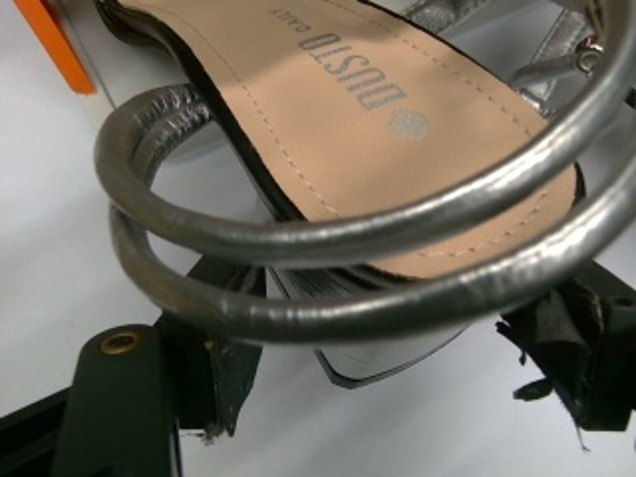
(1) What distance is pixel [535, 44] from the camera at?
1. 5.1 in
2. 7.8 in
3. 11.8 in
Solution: 2. 7.8 in
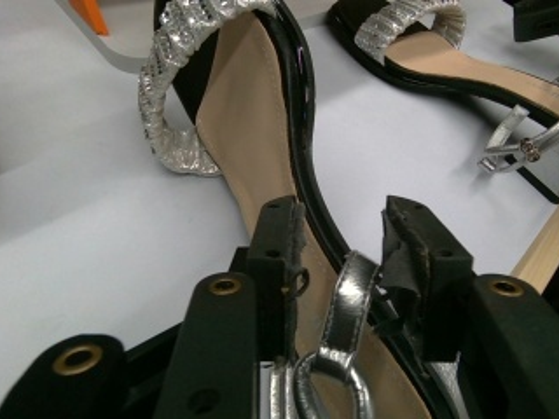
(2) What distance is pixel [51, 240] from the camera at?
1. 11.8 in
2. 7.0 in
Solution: 2. 7.0 in
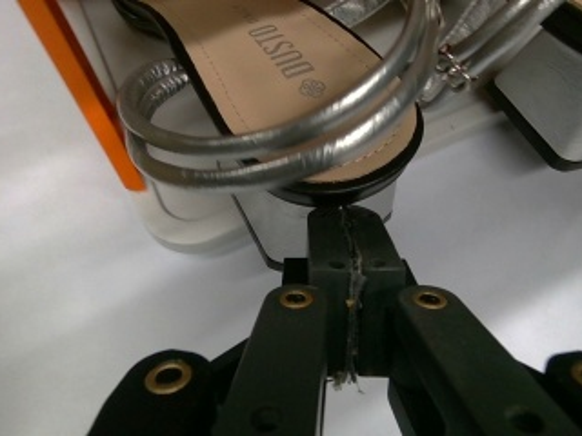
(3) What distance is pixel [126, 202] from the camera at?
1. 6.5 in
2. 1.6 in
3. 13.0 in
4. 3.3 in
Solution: 1. 6.5 in
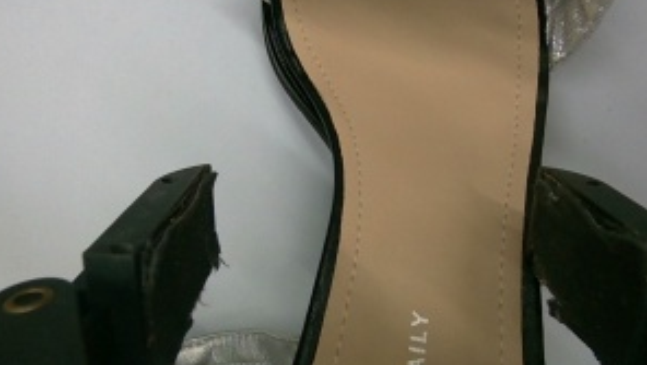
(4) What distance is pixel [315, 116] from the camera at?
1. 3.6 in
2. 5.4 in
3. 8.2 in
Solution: 2. 5.4 in
